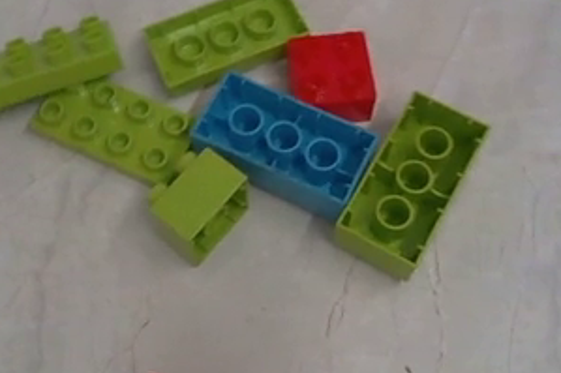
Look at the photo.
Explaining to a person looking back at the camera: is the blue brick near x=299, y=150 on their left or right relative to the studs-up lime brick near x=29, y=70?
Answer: Left
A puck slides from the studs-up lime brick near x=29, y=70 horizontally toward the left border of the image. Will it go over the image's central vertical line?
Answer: No
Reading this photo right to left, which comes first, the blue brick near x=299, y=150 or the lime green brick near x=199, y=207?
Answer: The blue brick
